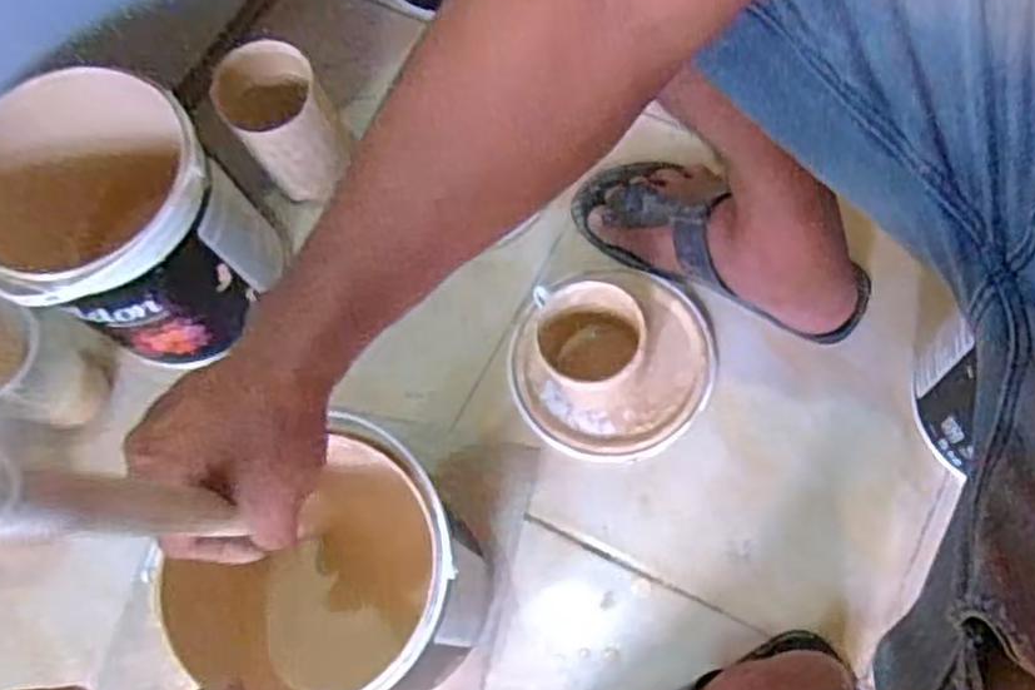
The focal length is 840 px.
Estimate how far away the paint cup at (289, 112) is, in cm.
74.0
